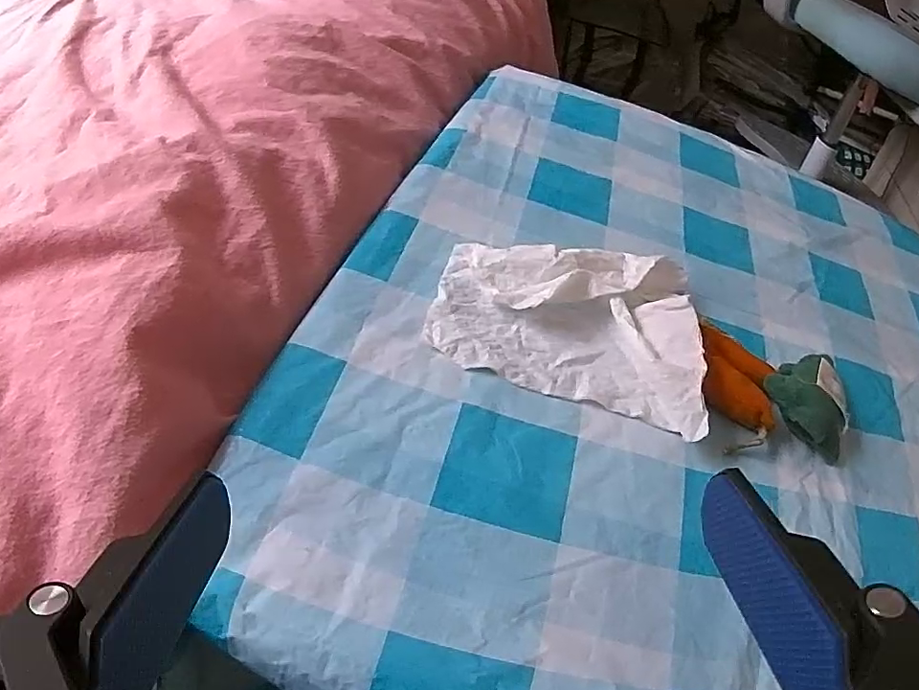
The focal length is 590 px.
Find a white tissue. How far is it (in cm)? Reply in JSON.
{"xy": [580, 325], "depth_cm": 30.8}
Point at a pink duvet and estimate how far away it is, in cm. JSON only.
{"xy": [133, 182], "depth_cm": 26.2}
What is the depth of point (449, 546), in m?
0.219
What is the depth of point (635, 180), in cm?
41.7
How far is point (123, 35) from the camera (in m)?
0.375
